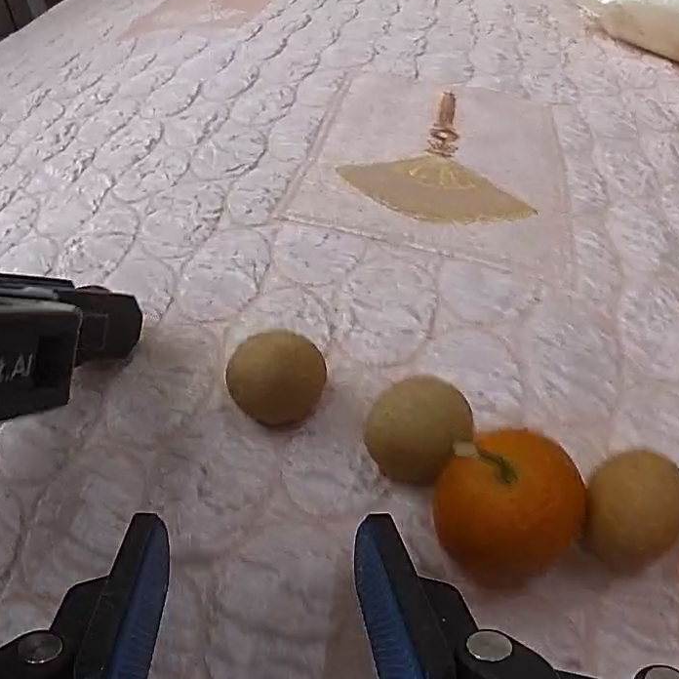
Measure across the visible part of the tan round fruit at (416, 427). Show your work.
Actual size: about 2.6 cm
Edges: (379, 469), (453, 386)
Size in the image = sqrt((453 - 379)^2 + (469 - 386)^2) = 111 px
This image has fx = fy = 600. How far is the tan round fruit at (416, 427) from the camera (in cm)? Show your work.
Distance = focal length * actual size / size in the image = 600 * 2.6 / 111 = 14.1 cm
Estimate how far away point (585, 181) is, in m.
0.202
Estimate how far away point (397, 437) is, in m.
0.132
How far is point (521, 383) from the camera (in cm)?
15.2
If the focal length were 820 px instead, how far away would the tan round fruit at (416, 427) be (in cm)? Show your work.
Distance = focal length * actual size / size in the image = 820 * 2.6 / 111 = 19.2 cm
